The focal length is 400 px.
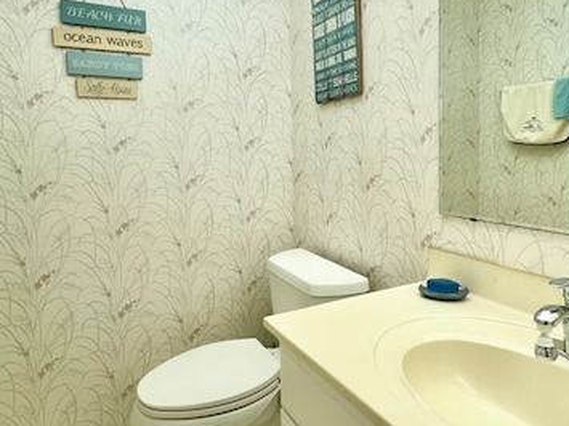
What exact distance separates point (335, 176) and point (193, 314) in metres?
0.80

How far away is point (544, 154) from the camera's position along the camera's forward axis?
87 centimetres

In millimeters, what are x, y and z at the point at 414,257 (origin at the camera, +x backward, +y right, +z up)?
(-1219, 399, -125)

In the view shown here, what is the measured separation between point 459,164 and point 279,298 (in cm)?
84

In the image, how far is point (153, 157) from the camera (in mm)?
1542

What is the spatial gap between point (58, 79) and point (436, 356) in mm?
1419

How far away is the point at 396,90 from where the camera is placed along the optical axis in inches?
47.6

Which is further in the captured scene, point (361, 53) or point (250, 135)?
point (250, 135)

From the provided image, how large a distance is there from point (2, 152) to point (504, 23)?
1.53 m

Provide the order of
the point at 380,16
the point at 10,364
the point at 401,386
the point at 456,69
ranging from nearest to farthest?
the point at 401,386 → the point at 456,69 → the point at 380,16 → the point at 10,364

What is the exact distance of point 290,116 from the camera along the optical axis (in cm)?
177

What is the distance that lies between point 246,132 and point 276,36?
1.47ft

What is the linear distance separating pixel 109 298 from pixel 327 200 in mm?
885

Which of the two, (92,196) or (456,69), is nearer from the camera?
(456,69)

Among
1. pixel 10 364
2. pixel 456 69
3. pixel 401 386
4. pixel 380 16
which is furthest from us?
pixel 10 364

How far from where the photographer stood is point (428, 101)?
1106 mm

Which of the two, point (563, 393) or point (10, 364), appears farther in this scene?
point (10, 364)

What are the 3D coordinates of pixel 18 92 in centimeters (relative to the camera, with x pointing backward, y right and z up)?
(-133, -86, 41)

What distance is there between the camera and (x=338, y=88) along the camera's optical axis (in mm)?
1409

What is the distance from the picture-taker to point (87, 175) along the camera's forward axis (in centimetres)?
146

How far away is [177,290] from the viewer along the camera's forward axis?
5.45 feet

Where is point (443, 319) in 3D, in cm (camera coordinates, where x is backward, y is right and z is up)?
(-90, 35, -23)
